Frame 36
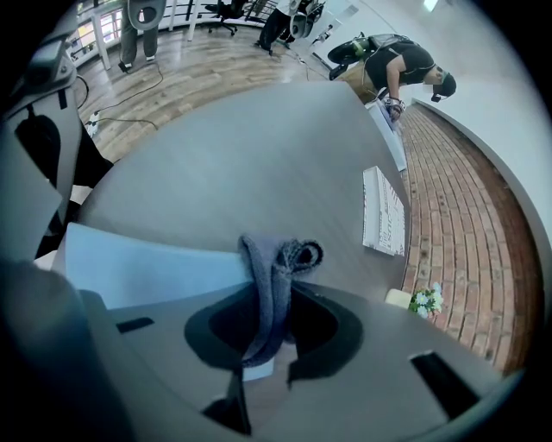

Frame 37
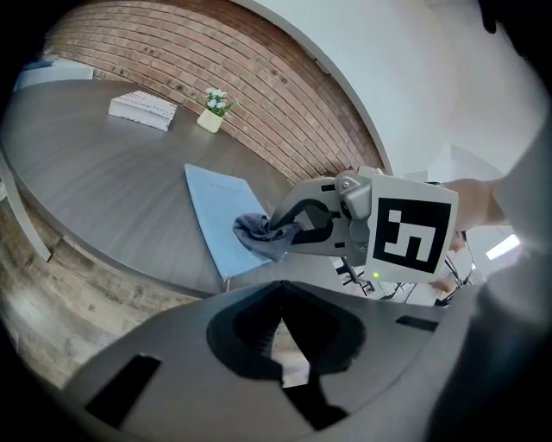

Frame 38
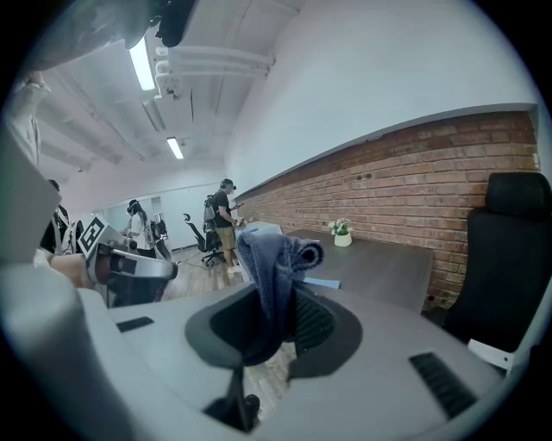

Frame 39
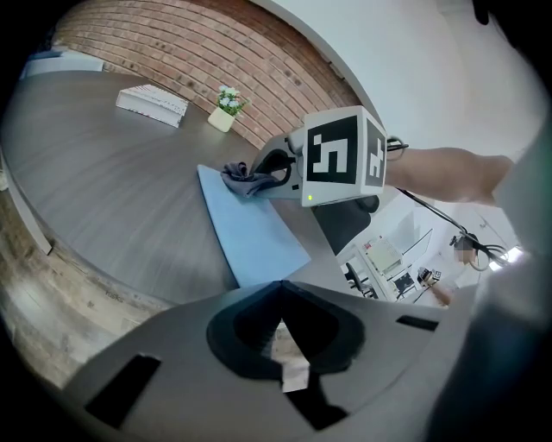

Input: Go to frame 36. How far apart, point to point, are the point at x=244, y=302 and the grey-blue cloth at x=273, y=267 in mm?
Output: The vector from the point at x=244, y=302 to the grey-blue cloth at x=273, y=267 has a length of 34 millimetres.
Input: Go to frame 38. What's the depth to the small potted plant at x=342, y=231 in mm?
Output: Along the camera's viewing axis, the small potted plant at x=342, y=231 is 797 millimetres out.
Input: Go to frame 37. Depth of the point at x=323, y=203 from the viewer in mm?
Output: As far as I can tell, the point at x=323, y=203 is 138 millimetres from the camera.
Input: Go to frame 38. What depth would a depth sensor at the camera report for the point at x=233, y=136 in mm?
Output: The z-distance from the camera to the point at x=233, y=136 is 2761 millimetres.
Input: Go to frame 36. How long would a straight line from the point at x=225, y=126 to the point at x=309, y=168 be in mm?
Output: The point at x=309, y=168 lies at a distance from the point at x=225, y=126 of about 119 millimetres.
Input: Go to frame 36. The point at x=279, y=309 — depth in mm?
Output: The camera is separated from the point at x=279, y=309 by 84 millimetres.
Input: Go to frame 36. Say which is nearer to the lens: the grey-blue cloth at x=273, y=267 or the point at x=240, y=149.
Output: Comparing the grey-blue cloth at x=273, y=267 and the point at x=240, y=149, the smaller distance from the camera belongs to the grey-blue cloth at x=273, y=267.
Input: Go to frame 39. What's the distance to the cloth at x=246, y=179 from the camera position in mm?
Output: The distance between the lens and the cloth at x=246, y=179 is 201 millimetres.
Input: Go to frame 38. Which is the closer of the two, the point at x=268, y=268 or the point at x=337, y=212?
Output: Looking at the point at x=268, y=268 and the point at x=337, y=212, the camera sits closer to the point at x=268, y=268.
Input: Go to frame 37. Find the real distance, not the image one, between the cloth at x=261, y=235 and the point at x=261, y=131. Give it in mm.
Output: The straight-line distance between the cloth at x=261, y=235 and the point at x=261, y=131 is 748 millimetres.
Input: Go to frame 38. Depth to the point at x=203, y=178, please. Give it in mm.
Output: The z-distance from the camera to the point at x=203, y=178 is 3894 millimetres.
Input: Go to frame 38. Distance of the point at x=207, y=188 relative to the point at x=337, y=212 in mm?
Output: The estimated distance from the point at x=207, y=188 to the point at x=337, y=212 is 4106 millimetres.
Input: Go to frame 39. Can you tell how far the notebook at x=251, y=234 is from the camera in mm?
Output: The image puts the notebook at x=251, y=234 at a depth of 178 millimetres.
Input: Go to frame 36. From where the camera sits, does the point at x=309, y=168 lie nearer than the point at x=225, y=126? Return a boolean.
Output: False
